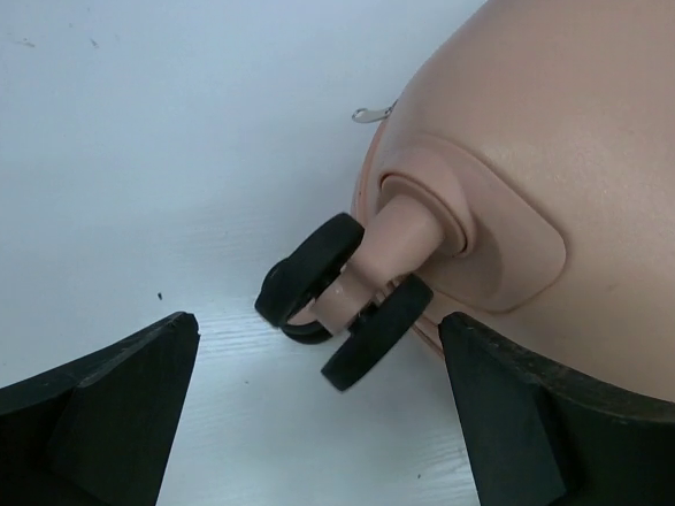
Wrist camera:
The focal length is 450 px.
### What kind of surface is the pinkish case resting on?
A pale, whitish flat surface

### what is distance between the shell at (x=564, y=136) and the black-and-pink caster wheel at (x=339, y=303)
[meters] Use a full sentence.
The segment joining the shell at (x=564, y=136) and the black-and-pink caster wheel at (x=339, y=303) has a length of 0.09 m.

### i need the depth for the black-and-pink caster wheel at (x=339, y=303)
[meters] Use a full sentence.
The range from the camera to the black-and-pink caster wheel at (x=339, y=303) is 0.15 m.

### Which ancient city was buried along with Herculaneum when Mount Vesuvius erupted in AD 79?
The city of Pompeii was buried by the eruption.

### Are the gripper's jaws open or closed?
Open

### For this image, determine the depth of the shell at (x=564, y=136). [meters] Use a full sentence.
The camera sees the shell at (x=564, y=136) at a depth of 0.15 m.

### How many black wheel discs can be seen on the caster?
Two

